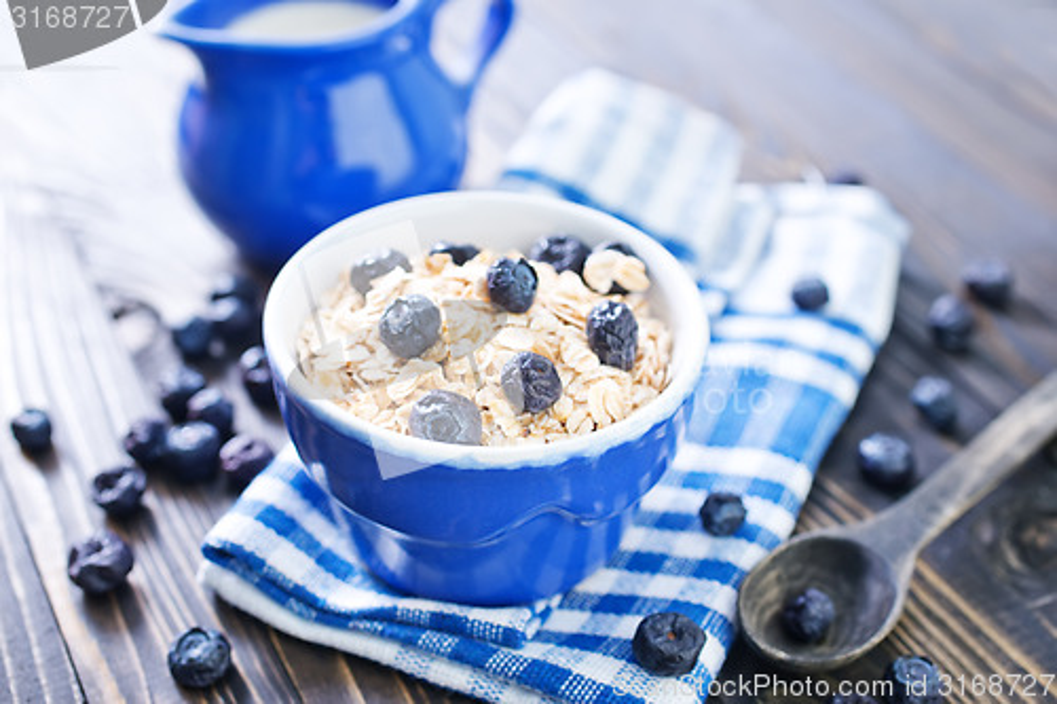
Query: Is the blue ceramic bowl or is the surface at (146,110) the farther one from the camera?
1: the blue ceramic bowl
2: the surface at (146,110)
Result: 2: the surface at (146,110)
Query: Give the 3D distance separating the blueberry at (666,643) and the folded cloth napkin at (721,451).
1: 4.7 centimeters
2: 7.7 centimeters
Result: 2: 7.7 centimeters
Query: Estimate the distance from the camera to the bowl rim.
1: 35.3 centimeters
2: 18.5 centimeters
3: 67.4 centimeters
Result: 1: 35.3 centimeters
